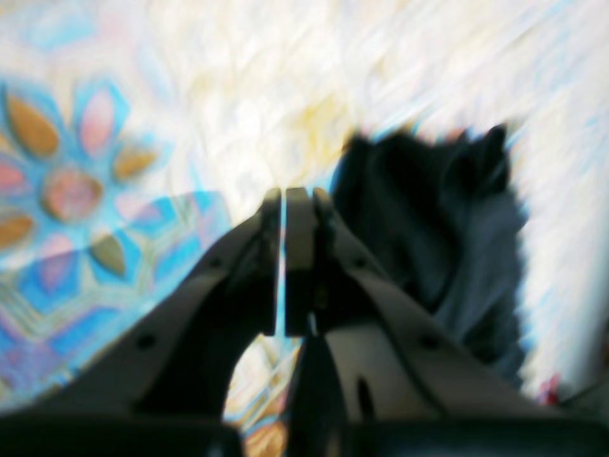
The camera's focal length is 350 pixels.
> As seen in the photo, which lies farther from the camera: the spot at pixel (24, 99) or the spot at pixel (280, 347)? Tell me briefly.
The spot at pixel (280, 347) is more distant.
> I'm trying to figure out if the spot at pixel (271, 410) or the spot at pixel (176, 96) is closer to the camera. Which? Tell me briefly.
Going with the spot at pixel (176, 96).
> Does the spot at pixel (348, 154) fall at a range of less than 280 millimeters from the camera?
Yes.
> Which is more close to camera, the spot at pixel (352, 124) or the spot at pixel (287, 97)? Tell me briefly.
The nearer one is the spot at pixel (287, 97).
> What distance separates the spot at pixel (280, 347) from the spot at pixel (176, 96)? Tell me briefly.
131 millimeters
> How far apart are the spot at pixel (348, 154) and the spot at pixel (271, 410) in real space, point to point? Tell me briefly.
The distance is about 144 millimeters.
